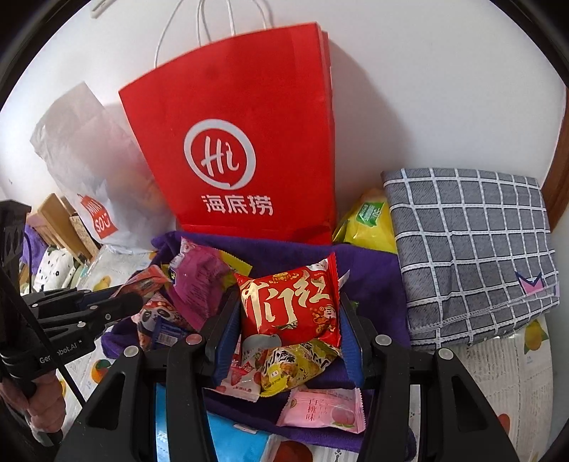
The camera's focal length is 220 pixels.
1. Figure out whether the point at (224, 165) or the point at (255, 231) is nearer the camera. Format: JSON
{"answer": "point at (224, 165)"}
2. Depth estimate for the point at (344, 186), please. In centimeters, please. Format: JSON
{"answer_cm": 31.9}
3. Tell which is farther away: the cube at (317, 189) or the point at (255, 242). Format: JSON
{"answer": null}
4. Between the point at (266, 98) and the wall at (409, 89), how much farther out is the latter in centimeters? Format: JSON
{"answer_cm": 4.1}
5. At which pixel can you see a red snack packet, and how far away, in centimeters? Format: JSON
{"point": [290, 306], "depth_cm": 10.2}
